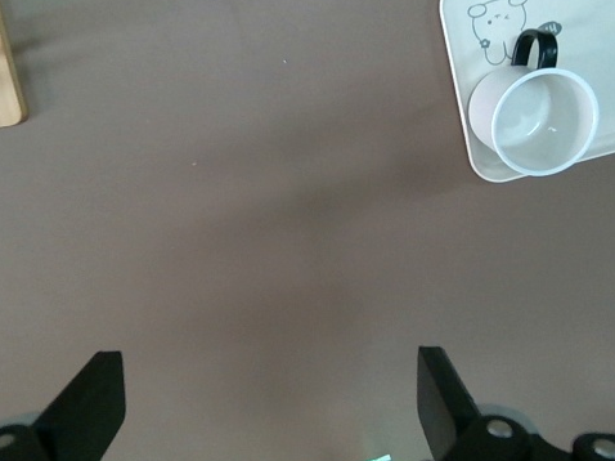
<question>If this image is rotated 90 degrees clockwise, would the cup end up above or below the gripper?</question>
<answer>below</answer>
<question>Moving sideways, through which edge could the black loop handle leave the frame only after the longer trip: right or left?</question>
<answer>left</answer>
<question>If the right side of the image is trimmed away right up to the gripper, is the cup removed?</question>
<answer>yes</answer>
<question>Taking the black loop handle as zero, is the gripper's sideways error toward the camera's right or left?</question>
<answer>left</answer>
